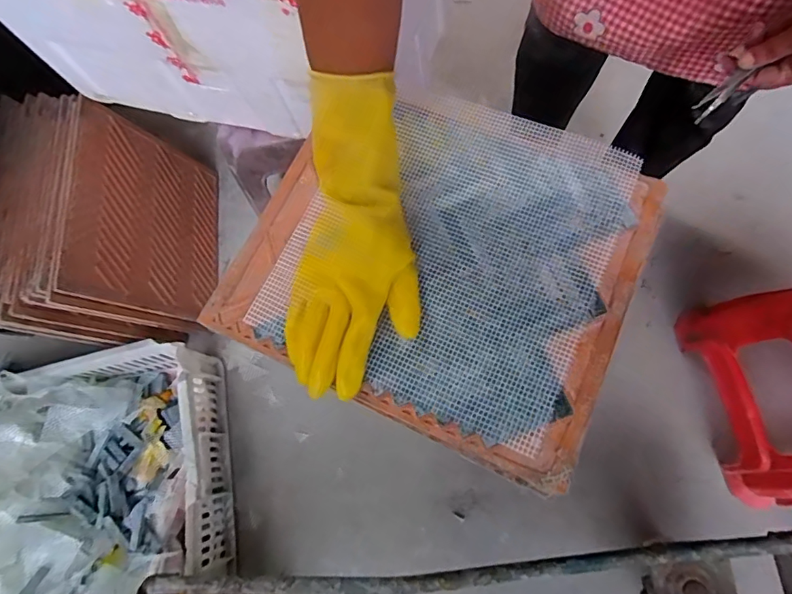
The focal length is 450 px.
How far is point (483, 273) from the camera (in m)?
0.416
